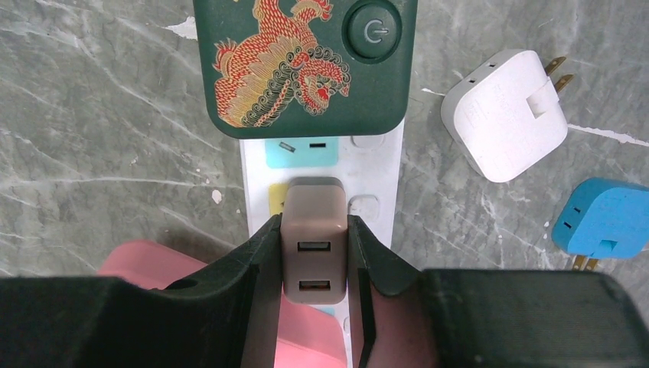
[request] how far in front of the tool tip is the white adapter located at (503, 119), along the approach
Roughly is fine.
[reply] 0.06 metres
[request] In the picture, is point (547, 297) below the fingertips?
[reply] yes
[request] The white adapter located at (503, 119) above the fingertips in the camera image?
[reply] yes
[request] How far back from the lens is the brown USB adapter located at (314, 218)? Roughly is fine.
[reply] 0.13 metres
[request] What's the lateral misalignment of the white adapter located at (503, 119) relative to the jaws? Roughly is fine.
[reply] 0.10 metres right
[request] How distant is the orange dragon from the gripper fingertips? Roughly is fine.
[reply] 0.08 metres
